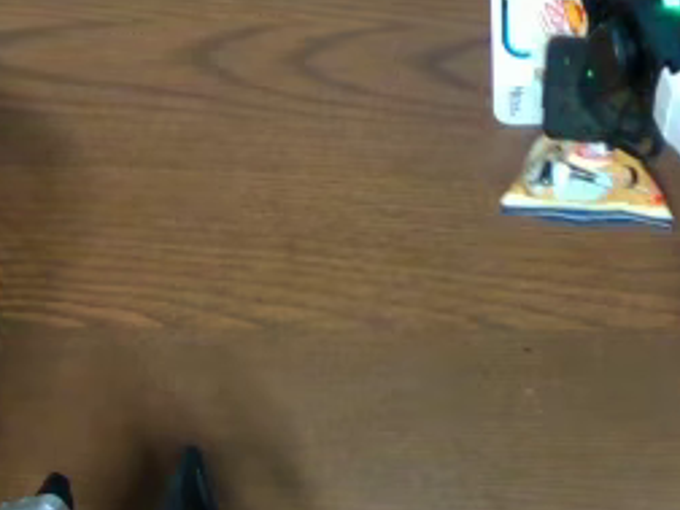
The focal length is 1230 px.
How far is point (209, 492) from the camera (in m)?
0.738
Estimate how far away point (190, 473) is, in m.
0.720
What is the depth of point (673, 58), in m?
0.665
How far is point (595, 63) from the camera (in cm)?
81.5
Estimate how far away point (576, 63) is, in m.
0.855
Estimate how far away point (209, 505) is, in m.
0.734
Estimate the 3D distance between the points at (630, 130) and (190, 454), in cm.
37.7
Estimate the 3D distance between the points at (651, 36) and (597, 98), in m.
0.150
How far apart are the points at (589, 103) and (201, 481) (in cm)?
36.5
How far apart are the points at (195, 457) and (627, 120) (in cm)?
35.8
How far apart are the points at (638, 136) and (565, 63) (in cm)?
7.1
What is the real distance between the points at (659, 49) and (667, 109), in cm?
3.6
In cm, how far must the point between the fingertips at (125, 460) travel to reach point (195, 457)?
5.2
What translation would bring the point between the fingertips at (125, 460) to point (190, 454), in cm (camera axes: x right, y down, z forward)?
4.6, -0.4, -2.5
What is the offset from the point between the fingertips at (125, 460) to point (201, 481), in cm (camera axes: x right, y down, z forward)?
5.0, 1.2, -1.8
